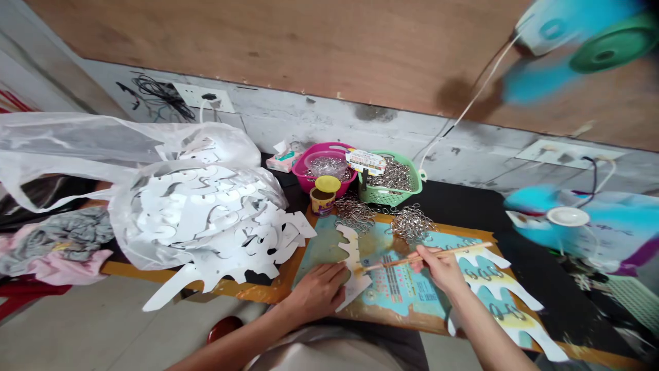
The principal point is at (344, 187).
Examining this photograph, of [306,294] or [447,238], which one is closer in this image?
[306,294]

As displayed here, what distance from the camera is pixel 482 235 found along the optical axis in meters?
0.513

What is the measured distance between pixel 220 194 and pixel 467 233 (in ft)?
2.254

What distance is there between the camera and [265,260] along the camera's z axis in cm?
37.2

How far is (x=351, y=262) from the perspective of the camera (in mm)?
389

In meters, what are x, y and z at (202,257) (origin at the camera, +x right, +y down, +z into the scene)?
(-0.286, 0.186, 0.324)

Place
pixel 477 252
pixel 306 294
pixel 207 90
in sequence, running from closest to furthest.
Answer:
pixel 306 294 < pixel 477 252 < pixel 207 90

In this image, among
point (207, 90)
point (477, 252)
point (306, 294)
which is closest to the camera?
point (306, 294)

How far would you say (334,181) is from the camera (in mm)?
426

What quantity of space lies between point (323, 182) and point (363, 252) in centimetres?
26.2

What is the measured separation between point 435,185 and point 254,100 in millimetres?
1263

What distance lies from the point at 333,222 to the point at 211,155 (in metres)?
0.427

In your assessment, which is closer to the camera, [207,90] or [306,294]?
[306,294]

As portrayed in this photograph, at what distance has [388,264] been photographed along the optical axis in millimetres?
334

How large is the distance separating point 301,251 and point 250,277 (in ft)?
0.386

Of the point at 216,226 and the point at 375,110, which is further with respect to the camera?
the point at 375,110

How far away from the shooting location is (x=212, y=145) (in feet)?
1.571

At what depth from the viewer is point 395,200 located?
513 millimetres

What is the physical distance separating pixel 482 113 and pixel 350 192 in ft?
1.577

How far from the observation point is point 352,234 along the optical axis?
444mm

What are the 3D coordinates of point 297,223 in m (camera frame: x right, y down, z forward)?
(-0.127, 0.130, 0.436)

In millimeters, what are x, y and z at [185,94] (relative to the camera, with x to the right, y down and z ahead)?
(-520, -404, 527)

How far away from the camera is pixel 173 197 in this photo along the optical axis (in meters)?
0.296
